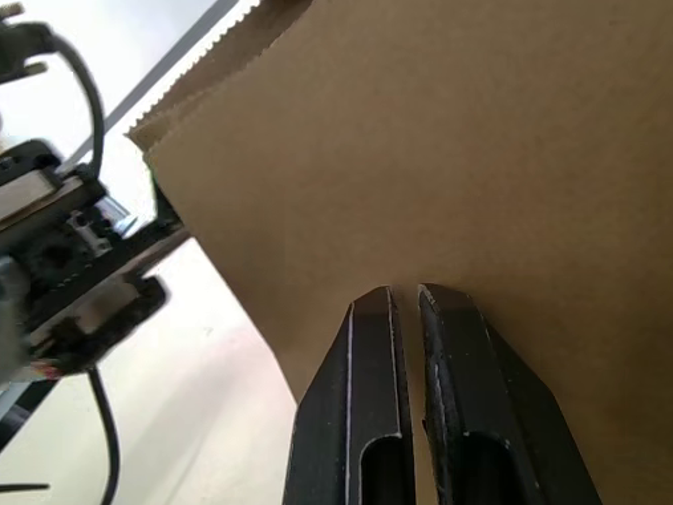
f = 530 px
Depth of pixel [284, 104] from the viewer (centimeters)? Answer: around 10.8 centimeters
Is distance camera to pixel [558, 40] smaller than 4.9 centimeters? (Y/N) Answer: N
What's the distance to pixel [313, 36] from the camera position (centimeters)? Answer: around 10.3 centimeters
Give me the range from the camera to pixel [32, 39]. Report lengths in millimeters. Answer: around 160 millimeters
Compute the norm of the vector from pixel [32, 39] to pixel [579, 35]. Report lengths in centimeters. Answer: around 15.5 centimeters
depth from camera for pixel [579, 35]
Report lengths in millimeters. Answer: around 79 millimeters
